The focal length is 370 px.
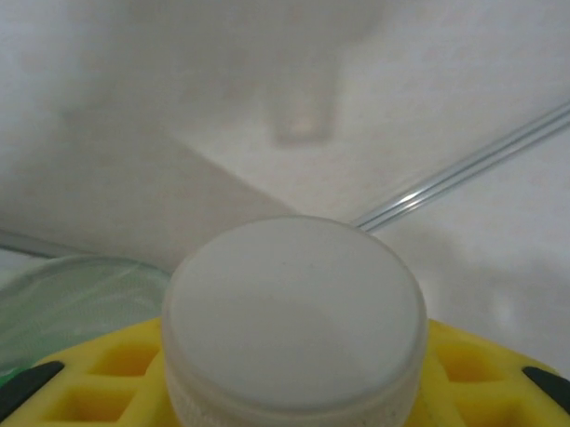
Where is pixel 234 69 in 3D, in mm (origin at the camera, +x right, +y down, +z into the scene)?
(-55, -156, 392)

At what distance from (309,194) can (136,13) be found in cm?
40.6

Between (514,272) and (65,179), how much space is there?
0.72m

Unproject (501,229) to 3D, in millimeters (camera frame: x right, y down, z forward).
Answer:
(400, 29, 665)

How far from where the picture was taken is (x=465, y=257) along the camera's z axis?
26.93 inches

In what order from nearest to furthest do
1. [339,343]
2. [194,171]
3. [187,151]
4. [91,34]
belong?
[339,343] < [91,34] < [187,151] < [194,171]

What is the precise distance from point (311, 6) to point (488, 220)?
530 mm

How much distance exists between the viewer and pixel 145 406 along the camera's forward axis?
0.06 metres

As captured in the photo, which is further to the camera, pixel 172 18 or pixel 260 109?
pixel 260 109

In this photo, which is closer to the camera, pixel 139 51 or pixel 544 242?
pixel 139 51

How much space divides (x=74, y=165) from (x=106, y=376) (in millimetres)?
457

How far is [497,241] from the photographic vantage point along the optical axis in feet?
2.17

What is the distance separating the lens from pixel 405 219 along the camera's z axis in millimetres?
769

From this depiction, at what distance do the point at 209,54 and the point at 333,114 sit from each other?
0.629 feet

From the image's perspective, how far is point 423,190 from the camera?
741 mm

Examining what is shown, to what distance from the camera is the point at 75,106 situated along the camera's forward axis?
0.38m

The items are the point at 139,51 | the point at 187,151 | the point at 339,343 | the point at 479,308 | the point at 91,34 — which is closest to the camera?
the point at 339,343

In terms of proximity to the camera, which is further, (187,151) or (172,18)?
(187,151)

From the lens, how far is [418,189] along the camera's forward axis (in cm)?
74.1

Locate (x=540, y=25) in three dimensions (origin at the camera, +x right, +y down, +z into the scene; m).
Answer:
(0.325, -0.239, 0.456)

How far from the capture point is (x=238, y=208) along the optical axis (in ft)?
2.07

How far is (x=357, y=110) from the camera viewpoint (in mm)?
499

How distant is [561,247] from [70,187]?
2.514 ft
